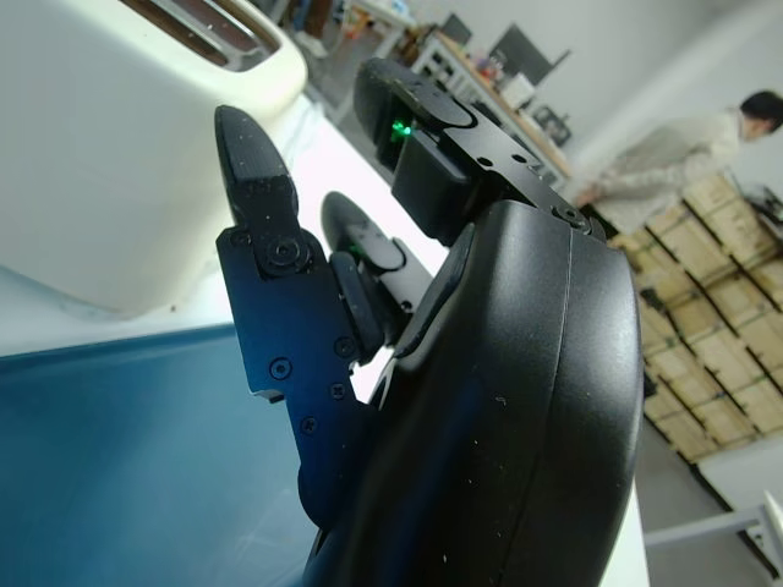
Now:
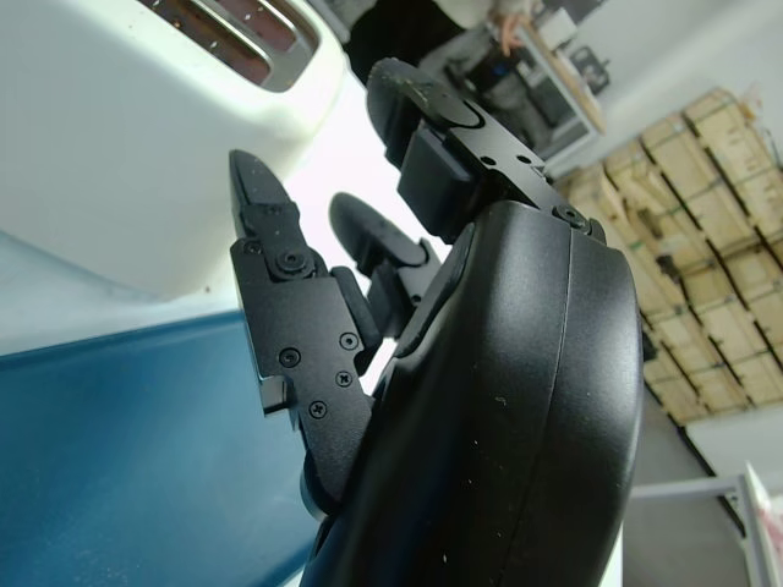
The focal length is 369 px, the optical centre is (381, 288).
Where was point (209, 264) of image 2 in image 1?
[171, 271]
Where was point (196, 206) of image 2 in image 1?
[151, 194]
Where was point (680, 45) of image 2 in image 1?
[632, 97]
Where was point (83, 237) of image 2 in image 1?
[35, 242]
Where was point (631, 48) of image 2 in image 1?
[587, 103]
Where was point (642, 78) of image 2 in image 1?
[601, 129]
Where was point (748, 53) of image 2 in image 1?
[696, 98]
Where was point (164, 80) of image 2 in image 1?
[112, 49]
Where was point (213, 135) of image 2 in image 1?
[164, 108]
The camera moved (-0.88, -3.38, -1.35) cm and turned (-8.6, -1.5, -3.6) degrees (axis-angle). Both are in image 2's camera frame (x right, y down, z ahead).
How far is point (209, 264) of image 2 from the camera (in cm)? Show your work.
Match in image 1: (171, 271)
Lens distortion: small
Corrected for the turn = (171, 271) rotated by (8.6, 1.5, 3.6) degrees = (183, 202)
Shift in y = 202 - 264 = -62 px
Pixels from centre = 202 - 288 = -86 px
Depth = (focal length * move down - pixels from centre * move ahead) / shift = (369 * (-3.38) - (-86) * (-1.35)) / (-62) = (-1247.22 - 116.1) / (-62) = -1363.32 / (-62) = 22.0 cm
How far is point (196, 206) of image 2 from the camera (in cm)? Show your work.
Match in image 1: (151, 194)
Lens distortion: small
Corrected for the turn = (151, 194) rotated by (8.6, 1.5, 3.6) degrees = (161, 119)
Shift in y = 119 - 206 = -87 px
Pixels from centre = 119 - 288 = -169 px
Depth = (focal length * move down - pixels from centre * move ahead) / shift = (369 * (-3.38) - (-169) * (-1.35)) / (-87) = (-1247.22 - 228.15) / (-87) = -1475.37 / (-87) = 17.0 cm
